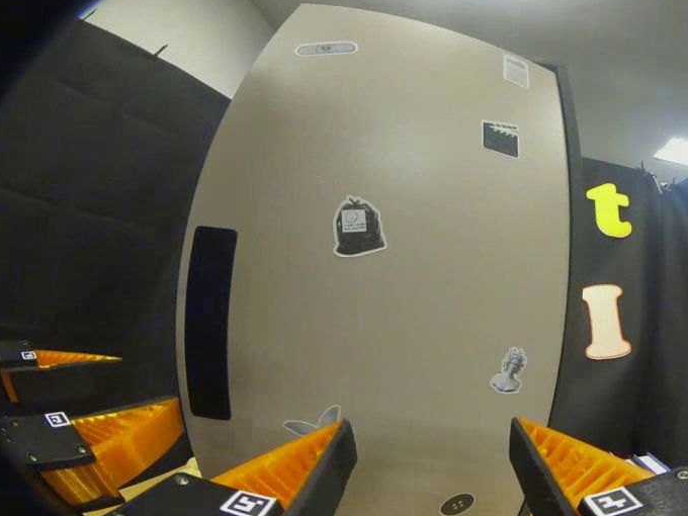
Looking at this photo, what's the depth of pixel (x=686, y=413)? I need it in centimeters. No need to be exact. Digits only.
40
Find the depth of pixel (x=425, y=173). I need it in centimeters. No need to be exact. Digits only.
26
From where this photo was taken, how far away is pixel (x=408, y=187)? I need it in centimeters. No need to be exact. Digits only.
25
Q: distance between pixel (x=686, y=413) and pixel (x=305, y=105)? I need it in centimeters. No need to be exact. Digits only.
117
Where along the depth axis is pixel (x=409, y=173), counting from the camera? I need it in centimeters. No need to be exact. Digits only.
25
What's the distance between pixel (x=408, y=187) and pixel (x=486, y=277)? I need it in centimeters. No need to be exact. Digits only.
11
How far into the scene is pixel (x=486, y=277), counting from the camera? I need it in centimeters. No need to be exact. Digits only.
25
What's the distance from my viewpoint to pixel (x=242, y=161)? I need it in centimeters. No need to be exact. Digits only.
23
